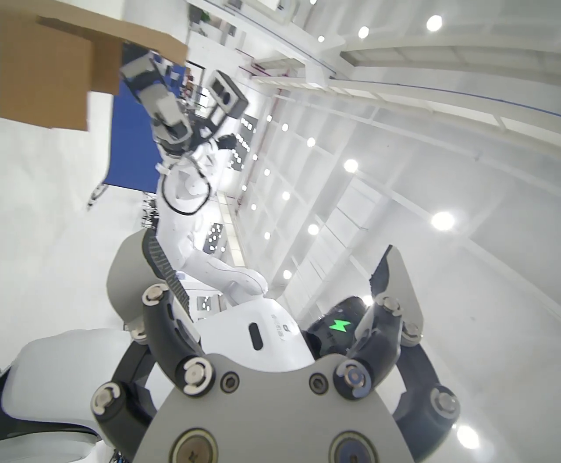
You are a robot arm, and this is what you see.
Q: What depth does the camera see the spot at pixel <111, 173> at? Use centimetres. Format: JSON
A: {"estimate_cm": 109.4}
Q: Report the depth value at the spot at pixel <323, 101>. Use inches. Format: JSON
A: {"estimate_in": 387.1}
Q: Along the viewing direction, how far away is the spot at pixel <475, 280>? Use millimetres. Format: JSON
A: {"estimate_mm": 5646}
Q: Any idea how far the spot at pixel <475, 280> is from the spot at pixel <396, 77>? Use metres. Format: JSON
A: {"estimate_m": 6.790}
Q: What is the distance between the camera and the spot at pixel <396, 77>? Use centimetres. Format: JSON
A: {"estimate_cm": 657.1}
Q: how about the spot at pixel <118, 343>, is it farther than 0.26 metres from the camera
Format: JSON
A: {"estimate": true}
